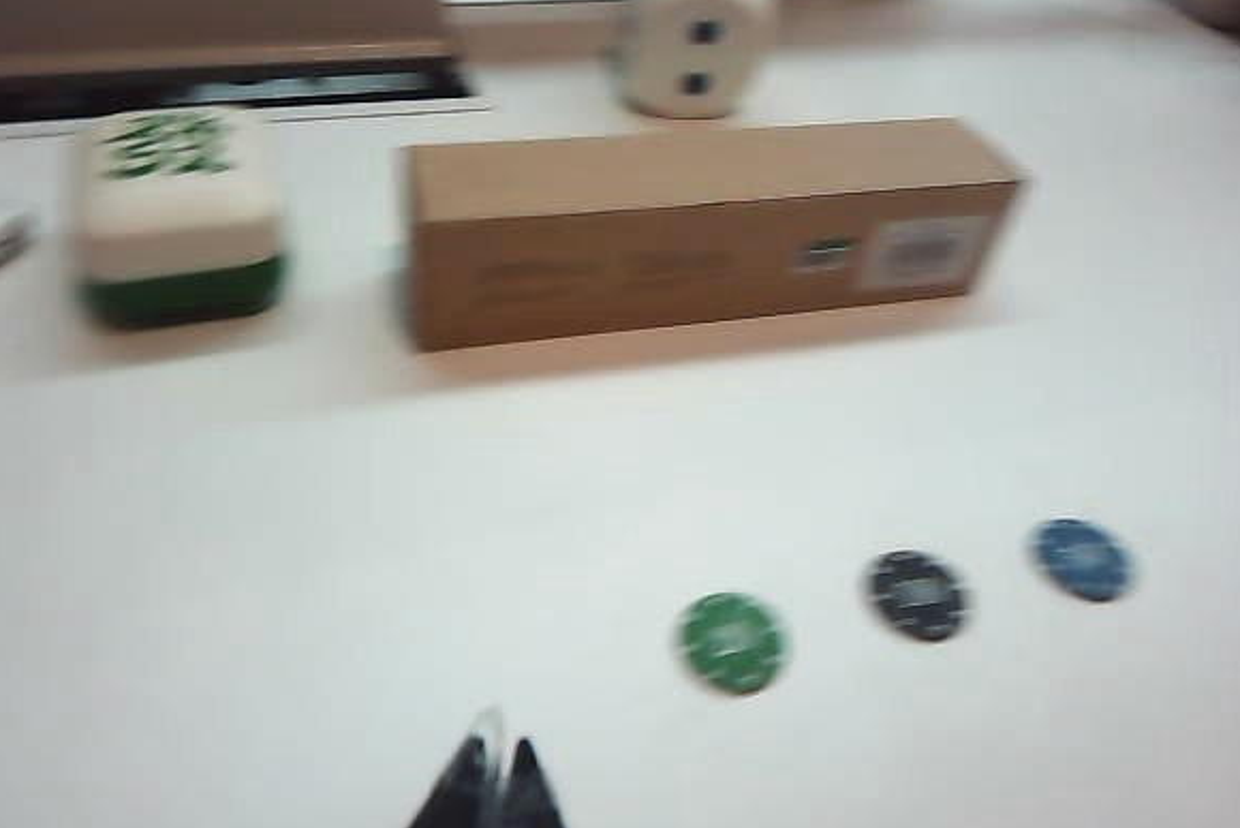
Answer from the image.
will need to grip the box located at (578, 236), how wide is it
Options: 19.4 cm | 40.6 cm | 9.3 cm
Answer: 9.3 cm
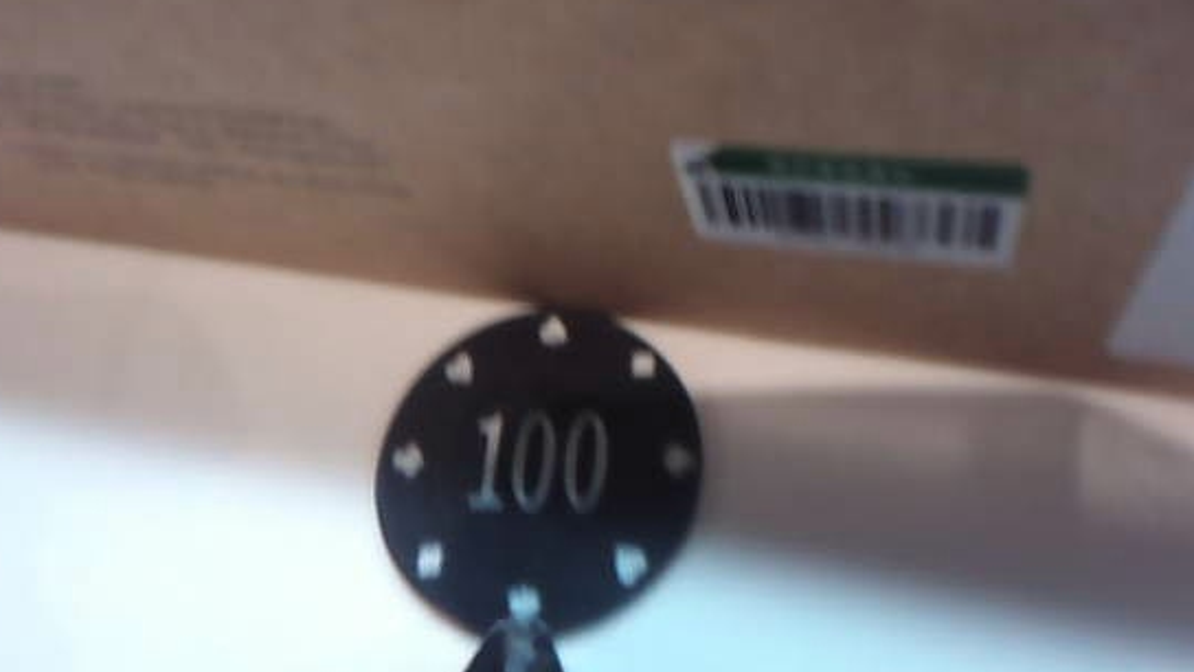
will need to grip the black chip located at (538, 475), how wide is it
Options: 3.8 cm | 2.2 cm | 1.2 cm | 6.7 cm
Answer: 3.8 cm
